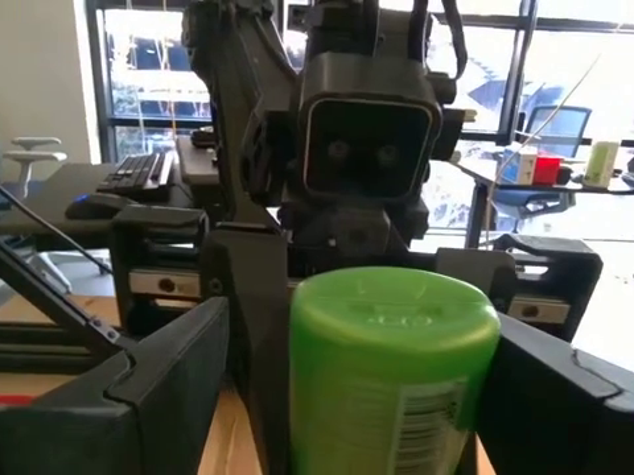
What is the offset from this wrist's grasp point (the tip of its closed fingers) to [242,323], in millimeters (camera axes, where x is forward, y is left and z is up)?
(20, 30, -8)

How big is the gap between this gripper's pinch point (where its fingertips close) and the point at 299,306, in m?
0.03

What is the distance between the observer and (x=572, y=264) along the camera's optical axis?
0.16 metres

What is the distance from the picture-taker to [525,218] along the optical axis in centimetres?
314.1

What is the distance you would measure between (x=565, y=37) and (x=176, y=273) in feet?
12.71

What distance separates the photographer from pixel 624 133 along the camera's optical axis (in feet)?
11.05

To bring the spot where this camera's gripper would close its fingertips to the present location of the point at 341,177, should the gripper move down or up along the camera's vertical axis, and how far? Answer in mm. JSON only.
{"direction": "up", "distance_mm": 42}

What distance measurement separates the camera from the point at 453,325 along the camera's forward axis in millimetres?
74

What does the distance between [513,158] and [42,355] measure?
83.44 inches

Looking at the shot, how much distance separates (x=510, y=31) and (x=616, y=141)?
1.65 meters

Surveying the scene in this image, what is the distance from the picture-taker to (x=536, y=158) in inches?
79.87

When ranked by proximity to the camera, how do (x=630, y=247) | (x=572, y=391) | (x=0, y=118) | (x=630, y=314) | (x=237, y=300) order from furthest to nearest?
(x=630, y=247), (x=0, y=118), (x=630, y=314), (x=237, y=300), (x=572, y=391)

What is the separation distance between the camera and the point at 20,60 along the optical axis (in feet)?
9.15

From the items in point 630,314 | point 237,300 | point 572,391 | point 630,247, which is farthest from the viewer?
point 630,247

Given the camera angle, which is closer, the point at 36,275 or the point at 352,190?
the point at 352,190

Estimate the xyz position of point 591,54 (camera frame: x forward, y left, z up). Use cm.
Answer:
(322.2, -204.2, 136.7)

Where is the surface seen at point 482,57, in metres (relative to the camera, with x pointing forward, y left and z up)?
(3.257, -1.253, 1.368)

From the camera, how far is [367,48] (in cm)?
18.9

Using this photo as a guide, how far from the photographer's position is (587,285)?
0.16 m

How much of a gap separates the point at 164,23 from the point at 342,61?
3.39m

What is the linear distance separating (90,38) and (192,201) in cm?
283.2

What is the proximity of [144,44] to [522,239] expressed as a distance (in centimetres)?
346.9

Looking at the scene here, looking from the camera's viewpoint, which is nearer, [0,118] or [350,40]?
[350,40]

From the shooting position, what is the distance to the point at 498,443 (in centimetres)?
8.3

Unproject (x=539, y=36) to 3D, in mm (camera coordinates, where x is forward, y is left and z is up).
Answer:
(3177, -1640, 1489)

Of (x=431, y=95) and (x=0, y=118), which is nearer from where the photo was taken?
(x=431, y=95)

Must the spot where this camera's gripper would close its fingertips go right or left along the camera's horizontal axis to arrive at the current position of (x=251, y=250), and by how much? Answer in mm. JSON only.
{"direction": "left", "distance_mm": 29}
